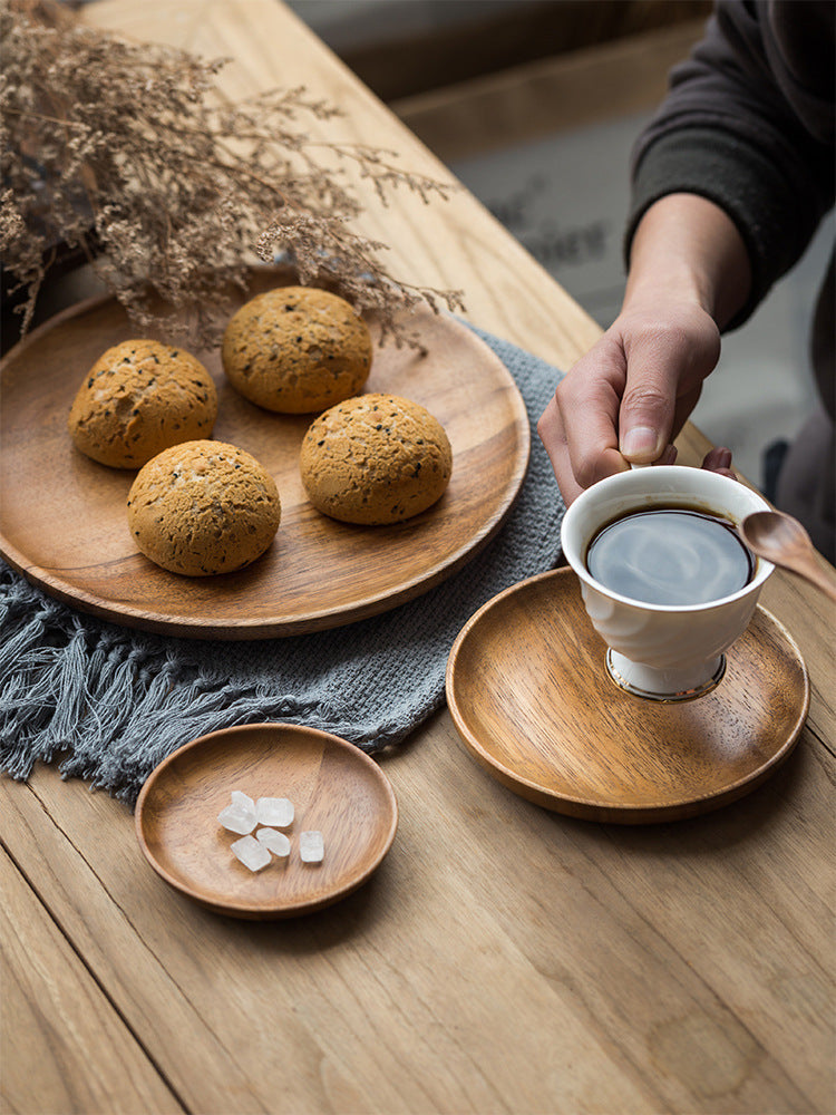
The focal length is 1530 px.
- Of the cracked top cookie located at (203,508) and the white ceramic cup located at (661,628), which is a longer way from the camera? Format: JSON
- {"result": "cracked top cookie"}
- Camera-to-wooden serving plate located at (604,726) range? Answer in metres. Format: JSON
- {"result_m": 0.639}
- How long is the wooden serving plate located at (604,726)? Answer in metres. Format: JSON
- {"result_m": 0.147}
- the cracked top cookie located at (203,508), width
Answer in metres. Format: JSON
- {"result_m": 0.069}
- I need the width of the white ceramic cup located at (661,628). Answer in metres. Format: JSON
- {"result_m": 0.092}
